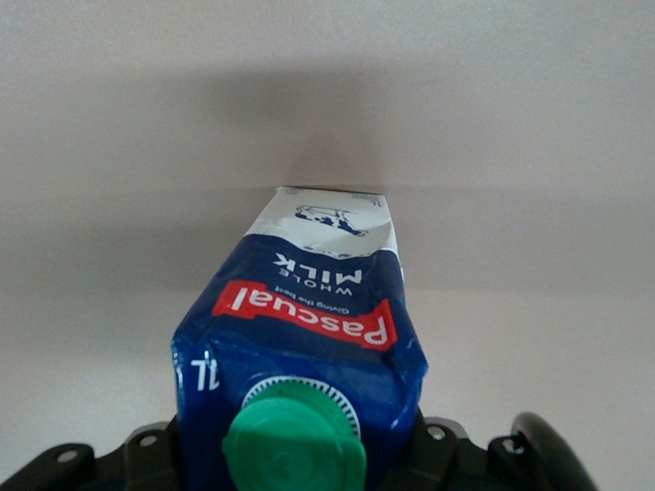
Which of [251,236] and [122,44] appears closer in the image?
[251,236]

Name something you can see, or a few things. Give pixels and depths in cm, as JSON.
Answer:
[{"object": "cap", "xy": [295, 447], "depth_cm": 10.5}]

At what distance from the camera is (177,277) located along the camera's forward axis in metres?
0.311

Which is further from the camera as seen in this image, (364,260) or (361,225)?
(361,225)

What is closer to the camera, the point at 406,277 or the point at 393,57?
the point at 393,57

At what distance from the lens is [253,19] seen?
0.223m

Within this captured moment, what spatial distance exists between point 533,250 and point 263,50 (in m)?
0.223

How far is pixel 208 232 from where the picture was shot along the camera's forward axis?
290 millimetres

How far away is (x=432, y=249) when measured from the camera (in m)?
0.284

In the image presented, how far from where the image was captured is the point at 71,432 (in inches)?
16.37

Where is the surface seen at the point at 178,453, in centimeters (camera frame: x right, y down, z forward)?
(-4.1, 5.7, 10.8)

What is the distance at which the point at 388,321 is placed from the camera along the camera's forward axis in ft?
0.447

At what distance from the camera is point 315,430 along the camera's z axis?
103mm

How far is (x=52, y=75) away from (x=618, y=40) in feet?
1.093

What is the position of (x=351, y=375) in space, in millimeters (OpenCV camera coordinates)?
(6, 36, 112)

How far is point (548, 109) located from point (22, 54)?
32.1cm

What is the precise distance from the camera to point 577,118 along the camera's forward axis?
23.6 centimetres

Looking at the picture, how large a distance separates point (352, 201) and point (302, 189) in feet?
0.119
